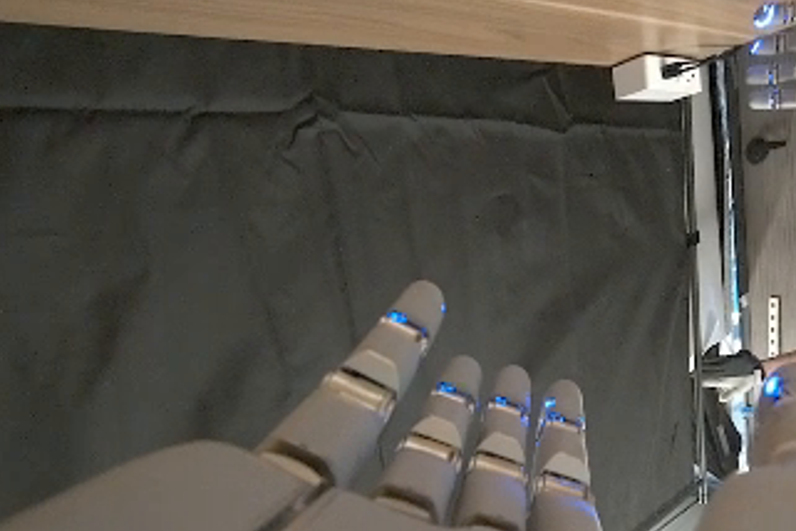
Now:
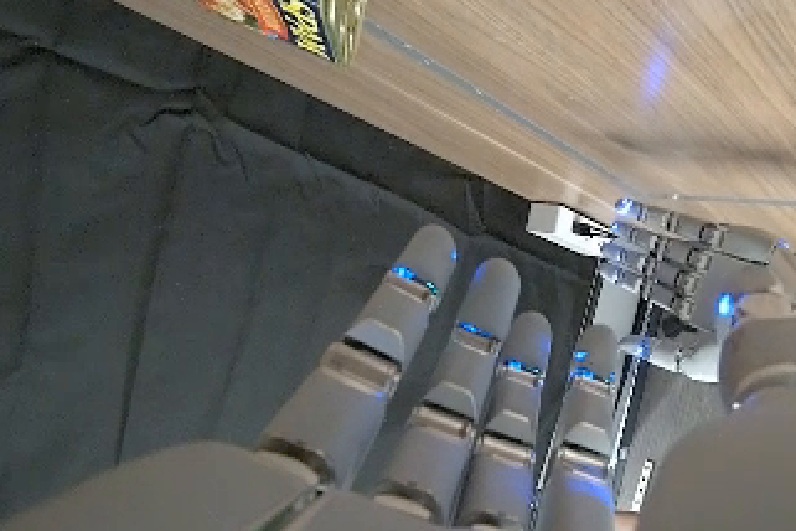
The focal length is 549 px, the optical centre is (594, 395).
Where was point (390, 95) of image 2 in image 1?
[481, 7]
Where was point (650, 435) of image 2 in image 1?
[767, 269]
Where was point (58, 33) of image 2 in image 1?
[205, 93]
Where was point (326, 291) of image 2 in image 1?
[468, 238]
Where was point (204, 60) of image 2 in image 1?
[309, 62]
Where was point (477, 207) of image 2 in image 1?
[559, 98]
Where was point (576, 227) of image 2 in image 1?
[665, 71]
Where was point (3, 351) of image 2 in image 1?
[277, 382]
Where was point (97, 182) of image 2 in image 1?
[280, 214]
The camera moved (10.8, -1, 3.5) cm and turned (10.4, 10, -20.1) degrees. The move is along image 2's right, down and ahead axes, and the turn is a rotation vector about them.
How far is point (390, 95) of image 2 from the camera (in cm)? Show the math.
In image 1: (481, 7)
Lens distortion: small, but non-square pixels can throw off triangulation
Depth ≈ 56.0 cm
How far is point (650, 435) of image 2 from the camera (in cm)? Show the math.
In image 1: (767, 269)
Lens distortion: small, but non-square pixels can throw off triangulation
Depth ≈ 215.7 cm
